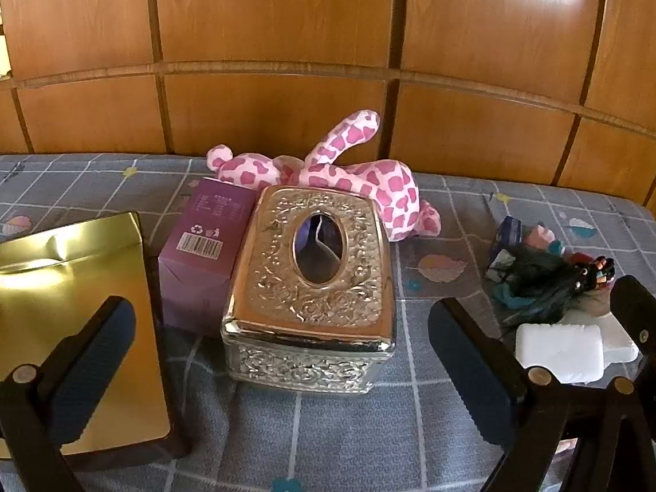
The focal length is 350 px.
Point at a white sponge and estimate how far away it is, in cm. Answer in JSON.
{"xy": [560, 348], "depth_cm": 22.1}
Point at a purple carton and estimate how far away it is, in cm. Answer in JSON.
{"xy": [204, 248], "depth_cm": 27.6}
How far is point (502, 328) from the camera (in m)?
0.308
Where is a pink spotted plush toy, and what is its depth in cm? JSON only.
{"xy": [342, 179], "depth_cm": 34.2}
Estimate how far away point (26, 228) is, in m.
0.437
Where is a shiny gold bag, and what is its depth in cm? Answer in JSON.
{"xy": [55, 322], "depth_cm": 31.1}
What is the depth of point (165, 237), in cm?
42.5
